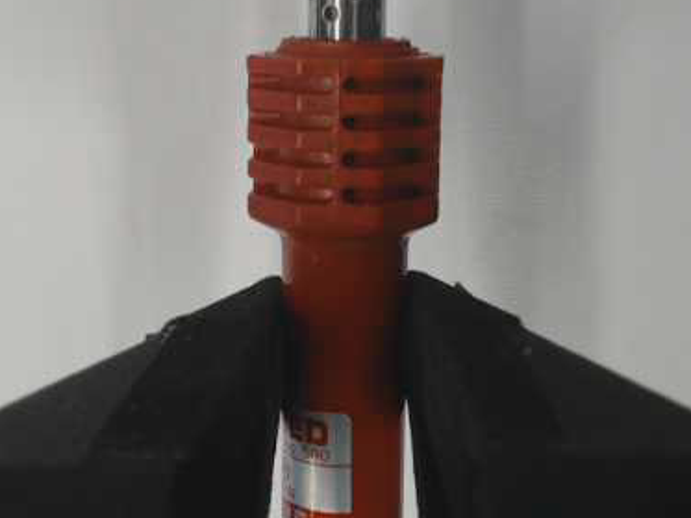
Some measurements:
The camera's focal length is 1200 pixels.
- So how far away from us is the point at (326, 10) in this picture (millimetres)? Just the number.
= 153
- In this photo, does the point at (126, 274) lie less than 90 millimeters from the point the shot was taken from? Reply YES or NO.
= NO
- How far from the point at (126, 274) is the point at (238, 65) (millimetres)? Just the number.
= 44
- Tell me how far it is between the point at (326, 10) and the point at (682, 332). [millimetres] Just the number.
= 124
